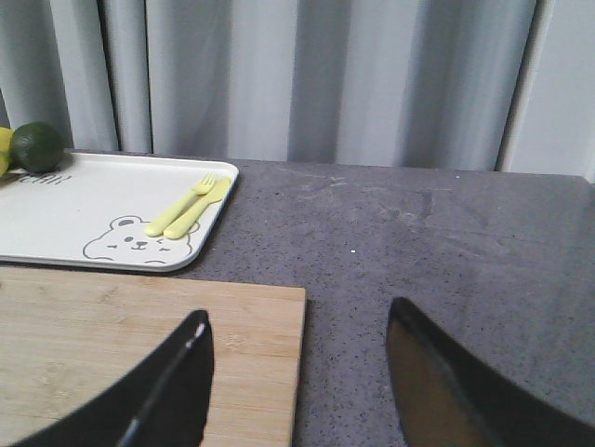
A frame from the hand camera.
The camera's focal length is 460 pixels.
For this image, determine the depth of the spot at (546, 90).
64.3 centimetres
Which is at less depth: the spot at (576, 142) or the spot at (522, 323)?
the spot at (522, 323)
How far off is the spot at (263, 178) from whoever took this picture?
67.1 centimetres
